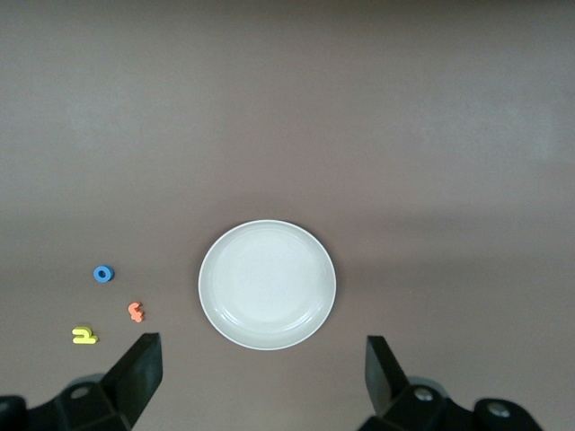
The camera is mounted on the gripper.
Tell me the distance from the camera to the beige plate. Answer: About 52.3 cm.
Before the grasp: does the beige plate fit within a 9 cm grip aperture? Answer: Nope.
